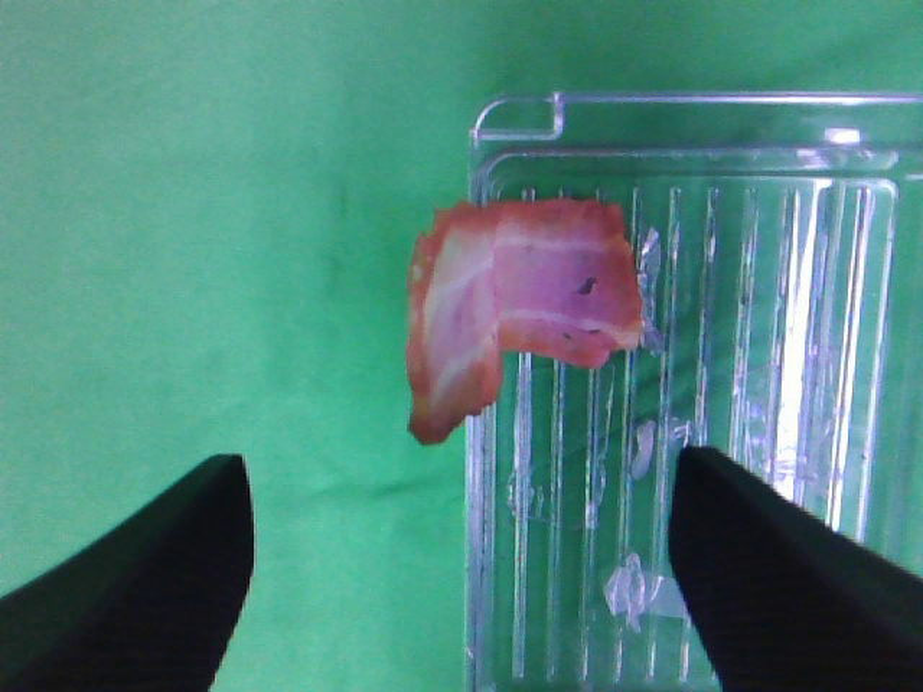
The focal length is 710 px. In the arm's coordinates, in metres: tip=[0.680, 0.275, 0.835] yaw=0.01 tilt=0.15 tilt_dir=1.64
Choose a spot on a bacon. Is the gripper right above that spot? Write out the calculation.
Bacon: pixel (534, 277)
Where the gripper would land: (455, 345)
Gap right in the picture: about 0.022 m
Gap up in the picture: about 0.023 m
Picture right, in the arm's axes = (cos(yaw), sin(yaw)) = (cos(0.01), sin(0.01)) = (1.000, 0.010)
Picture up, in the arm's axes = (-sin(yaw), cos(yaw)) = (-0.010, 1.000)
Move = gap right * picture right + gap up * picture up = 0.022 * (1.000, 0.010) + 0.023 * (-0.010, 1.000) = (0.022, 0.023) m
Target = tip + move = (0.680, 0.275) + (0.022, 0.023) = (0.702, 0.298) m
Length of the move = sqrt(0.022^2 + 0.023^2) = 0.032 m
Lined up (within 0.02 m)? 0.032 >= 0.02, so no
